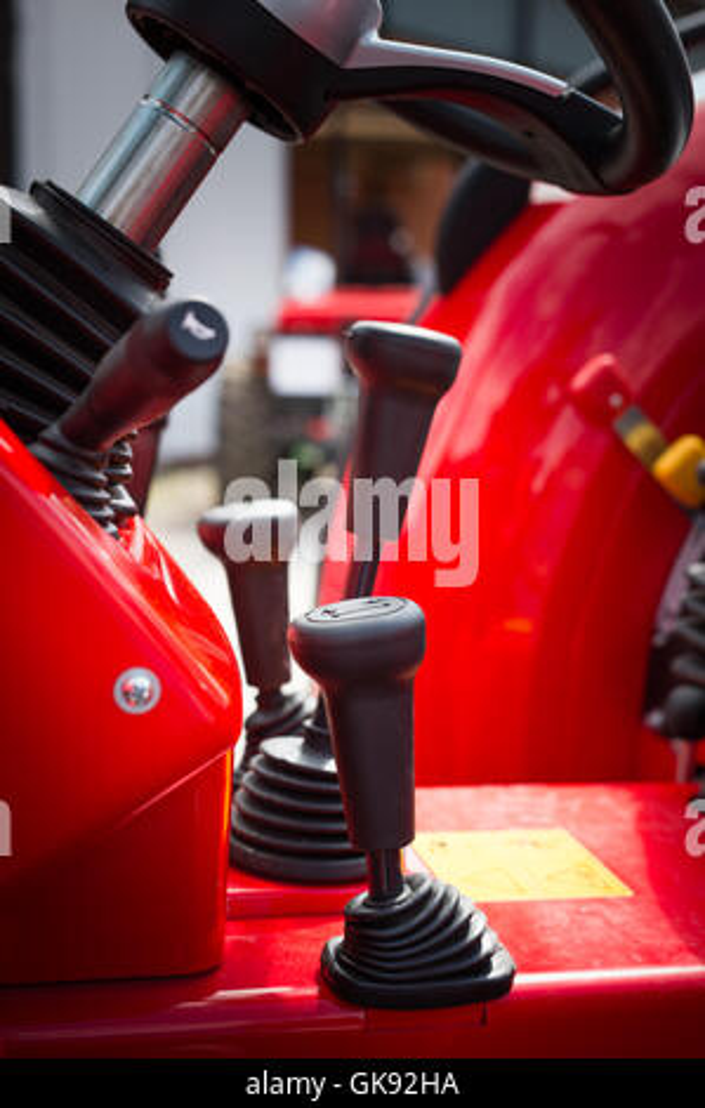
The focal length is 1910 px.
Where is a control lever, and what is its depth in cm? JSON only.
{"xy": [307, 757], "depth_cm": 100.5}
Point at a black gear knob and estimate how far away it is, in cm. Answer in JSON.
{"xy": [380, 819], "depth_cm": 84.2}
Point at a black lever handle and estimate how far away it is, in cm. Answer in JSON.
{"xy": [369, 717], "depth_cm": 82.8}
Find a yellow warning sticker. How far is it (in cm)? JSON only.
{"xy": [517, 866], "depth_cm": 103.2}
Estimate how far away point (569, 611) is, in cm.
130.7
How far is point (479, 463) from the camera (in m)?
1.325
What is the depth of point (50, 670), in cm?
80.1
